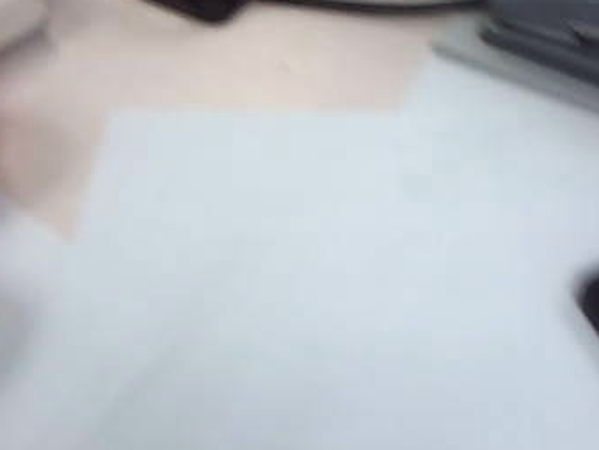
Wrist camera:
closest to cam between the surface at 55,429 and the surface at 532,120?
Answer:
surface at 55,429
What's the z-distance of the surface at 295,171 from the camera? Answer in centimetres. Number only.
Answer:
39.6
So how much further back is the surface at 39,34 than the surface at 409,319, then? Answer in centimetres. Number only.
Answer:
12.5
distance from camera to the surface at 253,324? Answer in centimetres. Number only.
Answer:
35.0
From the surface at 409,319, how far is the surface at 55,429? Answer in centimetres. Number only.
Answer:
15.2
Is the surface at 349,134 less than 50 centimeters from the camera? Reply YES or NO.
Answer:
YES
